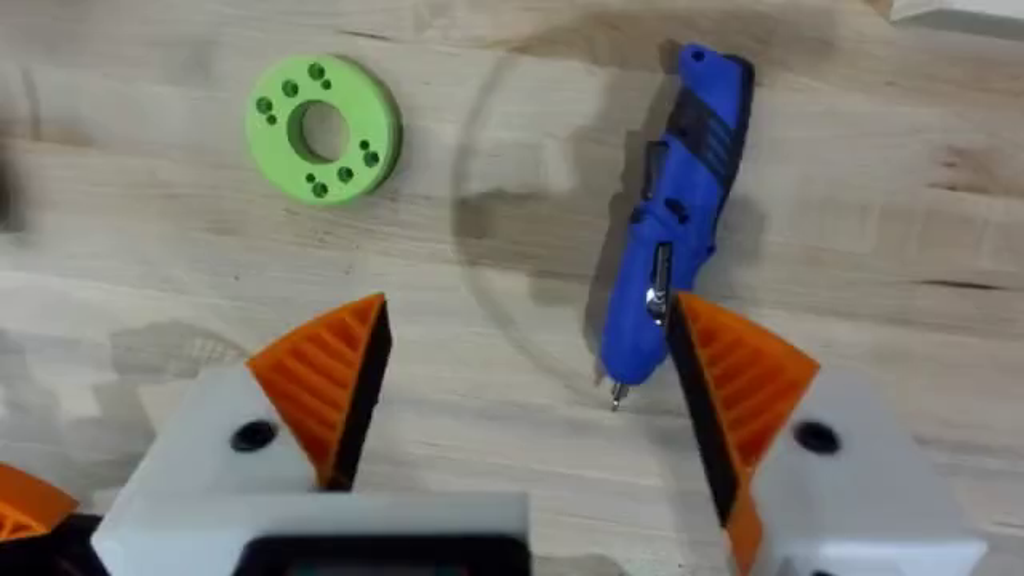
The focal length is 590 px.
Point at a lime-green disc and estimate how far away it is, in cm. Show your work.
Position in the image: (308, 80)
Endpoints: (247, 130), (400, 130)
Apparent size = 400 − 247 = 153 px
Actual size ≈ 9.2 cm
Distance from the camera = focal length × actual size / apparent size = 590 × 9.2 / 153 = 35.5 cm
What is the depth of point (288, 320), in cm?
40.6
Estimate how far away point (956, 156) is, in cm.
35.6
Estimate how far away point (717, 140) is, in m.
0.325
